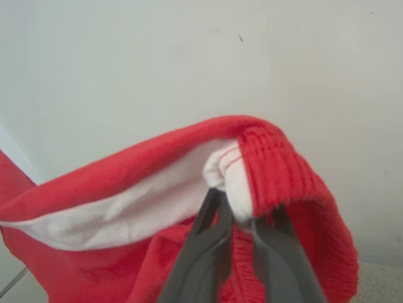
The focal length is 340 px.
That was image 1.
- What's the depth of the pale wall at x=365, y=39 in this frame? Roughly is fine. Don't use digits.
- three hundred six millimetres
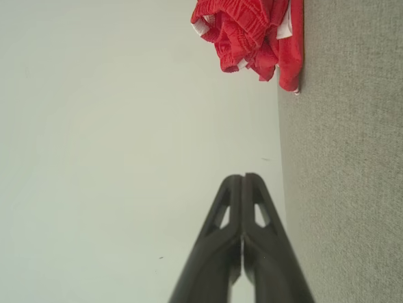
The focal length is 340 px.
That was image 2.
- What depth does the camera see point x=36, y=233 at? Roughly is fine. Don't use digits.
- six hundred eighty-one millimetres
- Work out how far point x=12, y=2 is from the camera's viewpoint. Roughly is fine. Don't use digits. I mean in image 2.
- five hundred seventy-seven millimetres
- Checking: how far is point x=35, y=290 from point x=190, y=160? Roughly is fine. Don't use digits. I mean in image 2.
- four hundred three millimetres
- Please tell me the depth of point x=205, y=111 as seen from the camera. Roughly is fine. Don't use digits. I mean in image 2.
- six hundred six millimetres
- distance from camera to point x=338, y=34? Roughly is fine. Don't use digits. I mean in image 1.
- three hundred eighteen millimetres
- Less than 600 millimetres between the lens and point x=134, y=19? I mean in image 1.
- yes
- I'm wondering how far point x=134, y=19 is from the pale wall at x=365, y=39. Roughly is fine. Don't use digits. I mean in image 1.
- two hundred eighty millimetres
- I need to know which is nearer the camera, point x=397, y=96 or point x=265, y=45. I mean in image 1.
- point x=397, y=96
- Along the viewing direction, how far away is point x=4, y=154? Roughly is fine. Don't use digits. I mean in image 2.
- six hundred forty-four millimetres
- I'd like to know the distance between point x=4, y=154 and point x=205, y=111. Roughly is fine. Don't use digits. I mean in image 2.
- three hundred fifty-eight millimetres
